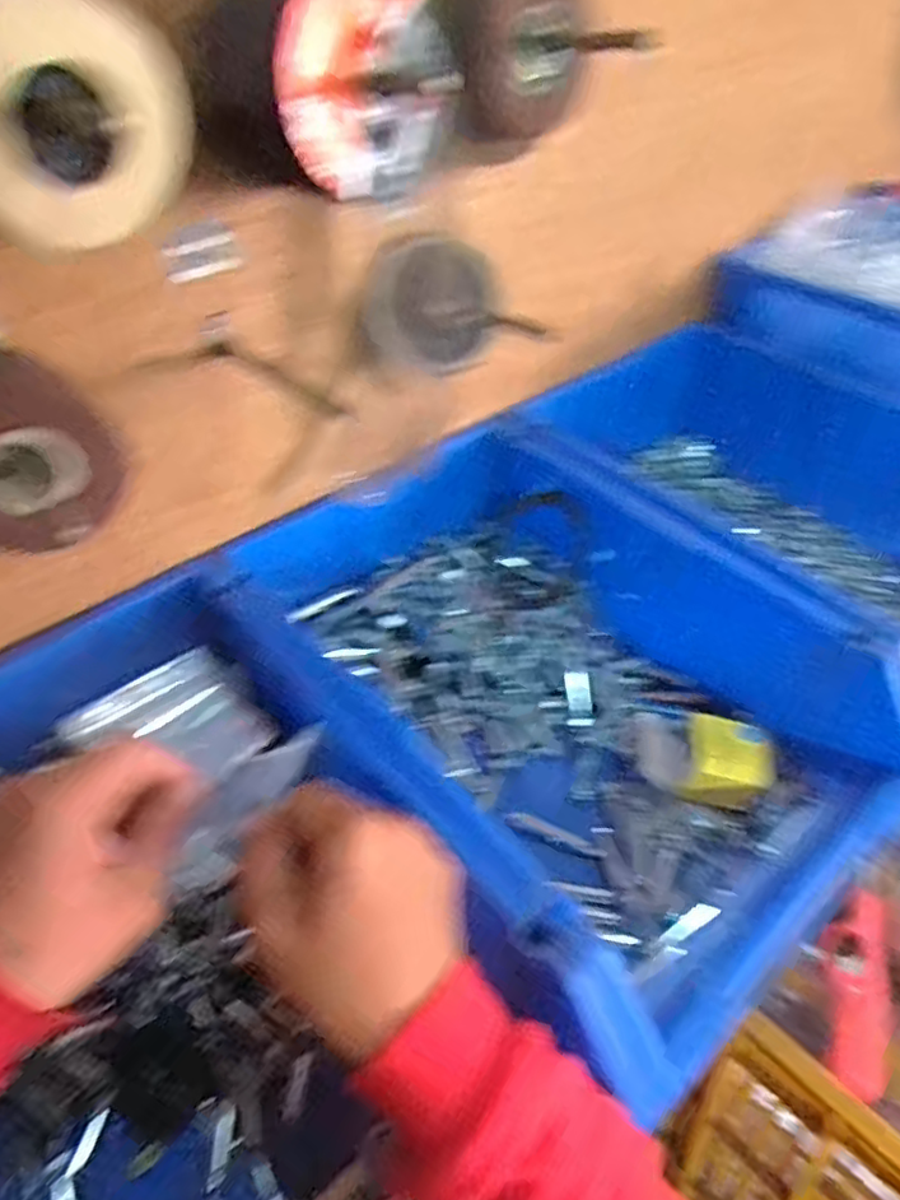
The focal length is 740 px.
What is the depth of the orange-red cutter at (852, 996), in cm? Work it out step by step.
Edges: (859, 887), (865, 1104)
Real size across the line of sight: about 17.7 cm
Size in the image = sqrt((865 - 859)^2 + (1104 - 887)^2) = 217 px
Distance = focal length * real size / size in the image = 740 * 17.7 / 217 = 60.4 cm
